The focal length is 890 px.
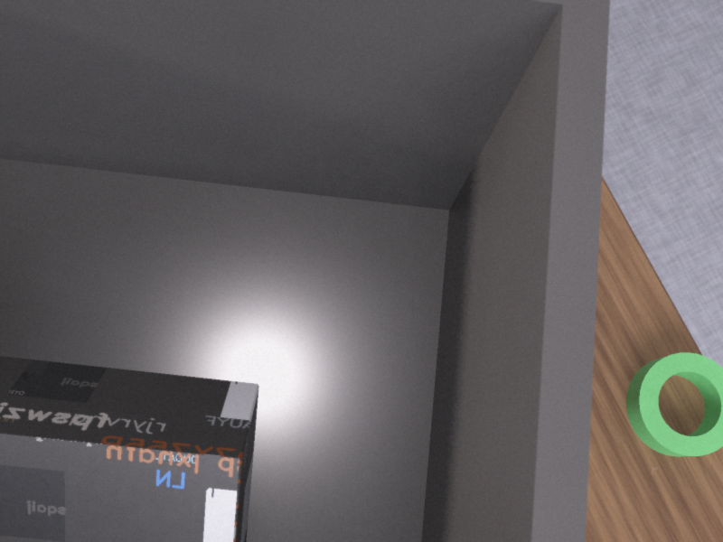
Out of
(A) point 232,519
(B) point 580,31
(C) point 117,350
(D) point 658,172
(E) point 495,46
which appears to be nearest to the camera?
(B) point 580,31

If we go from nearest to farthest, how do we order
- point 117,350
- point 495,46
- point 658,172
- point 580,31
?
point 580,31 < point 495,46 < point 117,350 < point 658,172

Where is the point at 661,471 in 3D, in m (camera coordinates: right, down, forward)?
(0.153, 0.102, 0.452)

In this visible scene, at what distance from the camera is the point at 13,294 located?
449mm

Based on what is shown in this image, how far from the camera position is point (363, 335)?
455 millimetres

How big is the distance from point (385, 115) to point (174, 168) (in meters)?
0.141

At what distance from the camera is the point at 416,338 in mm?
456

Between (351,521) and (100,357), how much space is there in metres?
0.149

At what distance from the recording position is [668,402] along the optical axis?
1.507ft

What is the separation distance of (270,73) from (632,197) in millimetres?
960

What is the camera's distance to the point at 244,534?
0.407 m

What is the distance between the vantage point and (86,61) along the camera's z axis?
33.3 cm

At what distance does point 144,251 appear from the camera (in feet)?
1.500

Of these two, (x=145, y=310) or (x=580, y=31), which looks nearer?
(x=580, y=31)

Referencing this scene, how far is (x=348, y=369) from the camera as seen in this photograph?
450mm

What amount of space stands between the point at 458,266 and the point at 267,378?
114 mm

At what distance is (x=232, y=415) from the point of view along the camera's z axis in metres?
0.369

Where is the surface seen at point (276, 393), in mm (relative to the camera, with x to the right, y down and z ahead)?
(-42, 61, 446)

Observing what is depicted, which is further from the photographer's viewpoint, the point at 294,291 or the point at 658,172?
the point at 658,172

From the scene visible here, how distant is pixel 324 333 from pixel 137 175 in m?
0.129

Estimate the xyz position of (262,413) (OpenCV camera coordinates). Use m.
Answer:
(-0.049, 0.071, 0.444)

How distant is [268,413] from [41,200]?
0.161m

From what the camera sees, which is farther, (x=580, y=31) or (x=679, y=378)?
(x=679, y=378)
